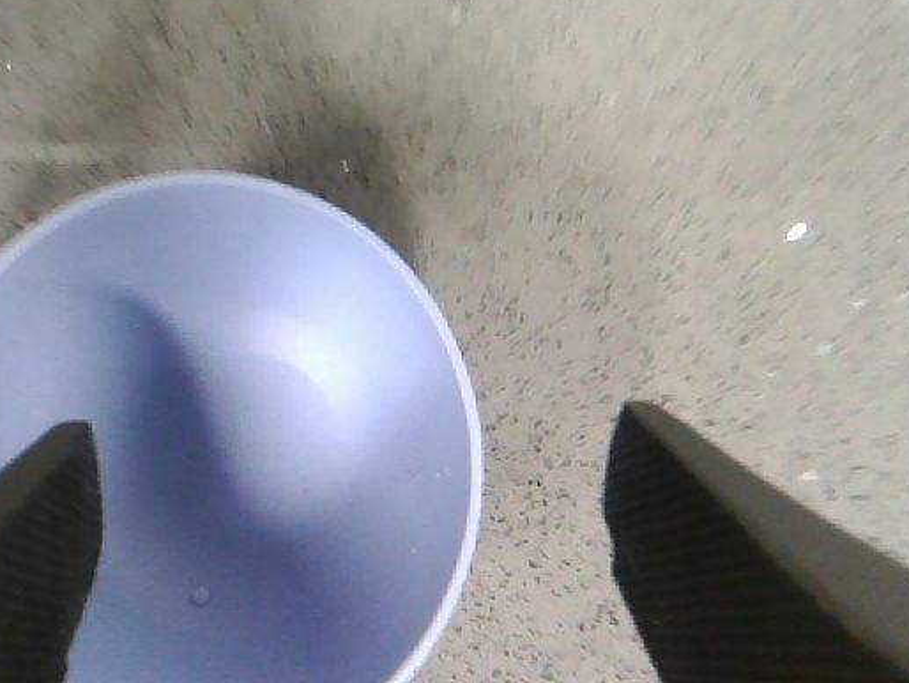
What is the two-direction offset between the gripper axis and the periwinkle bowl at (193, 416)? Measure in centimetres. Move the gripper 5.2 cm to the left and 8.1 cm down.
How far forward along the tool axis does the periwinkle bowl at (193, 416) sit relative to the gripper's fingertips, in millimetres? It's 145 mm.
